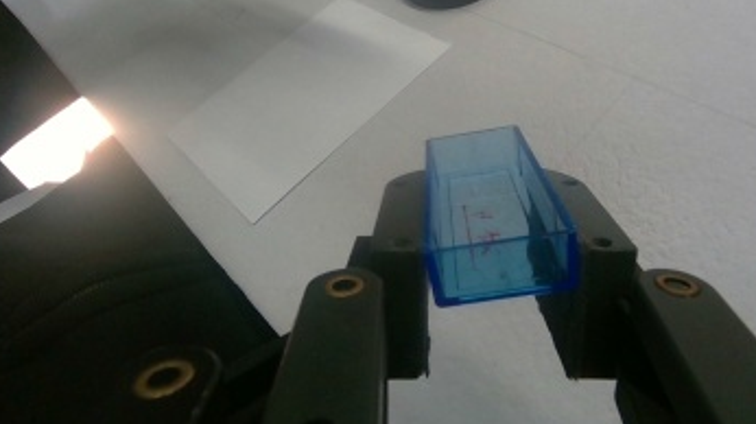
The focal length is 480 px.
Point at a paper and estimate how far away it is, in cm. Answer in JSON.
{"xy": [276, 121], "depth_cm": 27.0}
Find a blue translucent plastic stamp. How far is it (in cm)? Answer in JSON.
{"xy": [529, 267], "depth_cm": 7.6}
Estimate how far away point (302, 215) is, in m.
0.229
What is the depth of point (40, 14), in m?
0.404
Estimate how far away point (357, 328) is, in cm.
6.2
